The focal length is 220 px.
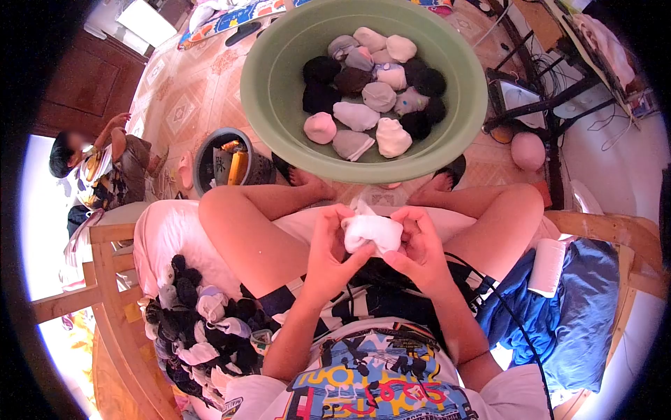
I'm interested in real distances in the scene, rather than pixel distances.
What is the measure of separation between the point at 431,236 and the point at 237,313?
532 millimetres

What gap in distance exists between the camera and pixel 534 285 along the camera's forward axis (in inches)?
16.98

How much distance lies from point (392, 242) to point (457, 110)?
30.8cm

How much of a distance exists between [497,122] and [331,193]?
2.950ft

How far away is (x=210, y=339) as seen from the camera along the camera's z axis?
428mm

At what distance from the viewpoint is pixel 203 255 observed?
0.552m

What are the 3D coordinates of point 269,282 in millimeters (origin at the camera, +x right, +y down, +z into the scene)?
(-164, 133, 410)

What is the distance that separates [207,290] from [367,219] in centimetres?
56.5

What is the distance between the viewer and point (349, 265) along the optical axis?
0.265m

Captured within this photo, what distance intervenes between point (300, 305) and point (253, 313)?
317mm

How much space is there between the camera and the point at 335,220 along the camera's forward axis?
29.6 cm

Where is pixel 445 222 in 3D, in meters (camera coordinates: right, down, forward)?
(0.235, 0.010, 0.491)

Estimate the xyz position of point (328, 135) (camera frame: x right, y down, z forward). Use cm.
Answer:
(-4.5, -17.6, 43.4)

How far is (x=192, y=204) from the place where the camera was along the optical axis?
57.6 centimetres

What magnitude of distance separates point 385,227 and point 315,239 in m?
0.090

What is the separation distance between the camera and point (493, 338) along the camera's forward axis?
0.402m

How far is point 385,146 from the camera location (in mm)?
424

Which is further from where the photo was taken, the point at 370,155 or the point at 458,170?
the point at 458,170

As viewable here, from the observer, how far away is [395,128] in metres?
0.412
